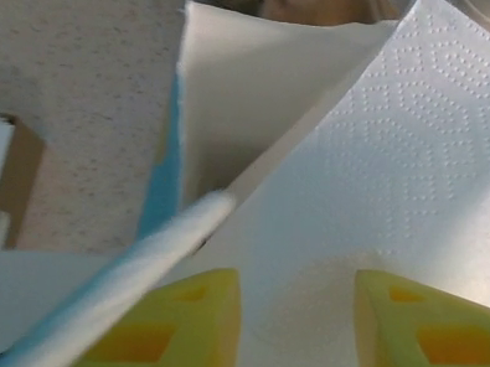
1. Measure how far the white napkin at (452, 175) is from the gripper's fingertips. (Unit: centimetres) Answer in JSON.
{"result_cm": 4.4}
